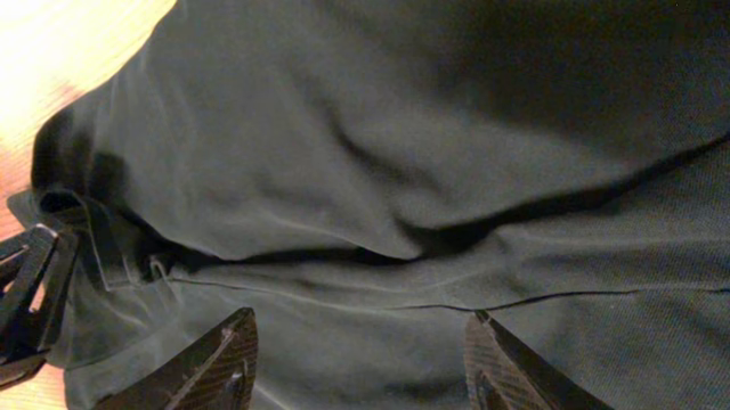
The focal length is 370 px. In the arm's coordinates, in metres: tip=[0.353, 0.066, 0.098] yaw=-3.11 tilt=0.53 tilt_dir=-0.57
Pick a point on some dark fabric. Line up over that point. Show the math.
Dark fabric: pixel (396, 164)
Where the gripper would land: (448, 250)
Offset right in the picture: about -0.027 m
Offset up in the picture: about 0.042 m
Picture right, in the arm's axes = (cos(yaw), sin(yaw)) = (cos(-3.11), sin(-3.11)) = (-1.000, -0.032)
Picture up, in the arm's axes = (-sin(yaw), cos(yaw)) = (0.032, -1.000)
Move = offset right * picture right + offset up * picture up = -0.027 * (-1.000, -0.032) + 0.042 * (0.032, -1.000) = (0.028, -0.041) m
New position = tip + move = (0.353, 0.066) + (0.028, -0.041) = (0.381, 0.025) m
Length of the move = sqrt(0.028^2 + (-0.041)^2) = 0.050 m
Lined up before moving (within 0.02 m)? 0.050 >= 0.02, so no
